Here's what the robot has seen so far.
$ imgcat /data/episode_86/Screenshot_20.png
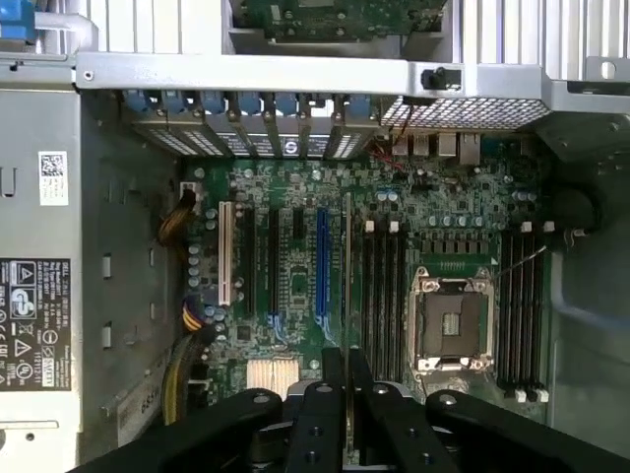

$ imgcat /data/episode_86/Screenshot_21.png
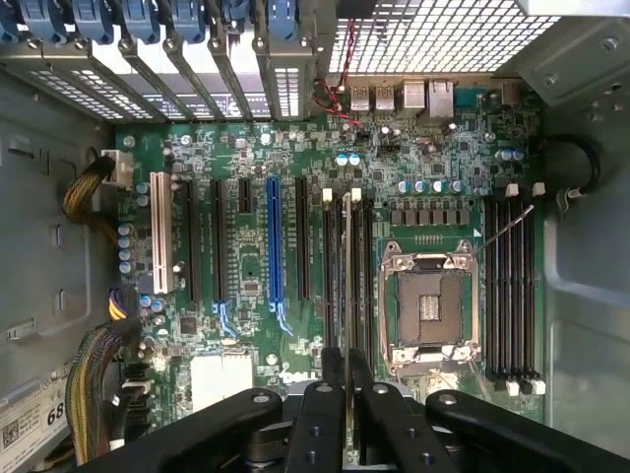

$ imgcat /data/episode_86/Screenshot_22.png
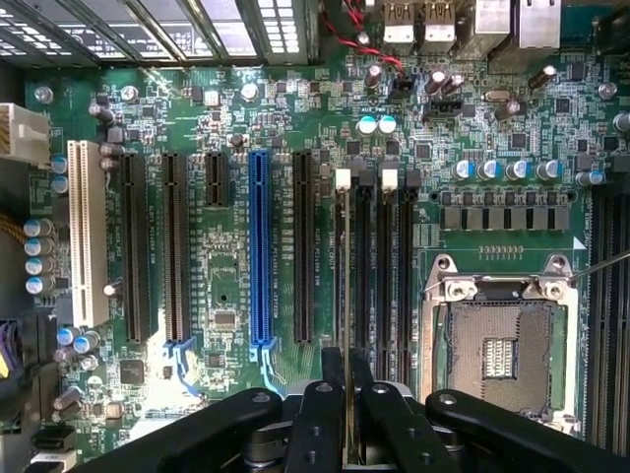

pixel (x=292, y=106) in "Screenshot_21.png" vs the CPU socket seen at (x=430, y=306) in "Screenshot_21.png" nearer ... Pixel (x=292, y=106) in "Screenshot_21.png".
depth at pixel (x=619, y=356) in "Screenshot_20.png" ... 10.7 inches.
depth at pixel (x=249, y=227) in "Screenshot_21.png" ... 11.3 inches.
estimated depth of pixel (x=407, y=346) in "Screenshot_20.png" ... 13.3 inches.
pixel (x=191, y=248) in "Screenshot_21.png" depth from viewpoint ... 10.9 inches.
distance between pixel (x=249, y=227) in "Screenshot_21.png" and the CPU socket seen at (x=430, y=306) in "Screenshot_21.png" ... 5.9 inches.
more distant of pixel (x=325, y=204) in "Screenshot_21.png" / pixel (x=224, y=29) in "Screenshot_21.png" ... Pixel (x=325, y=204) in "Screenshot_21.png".
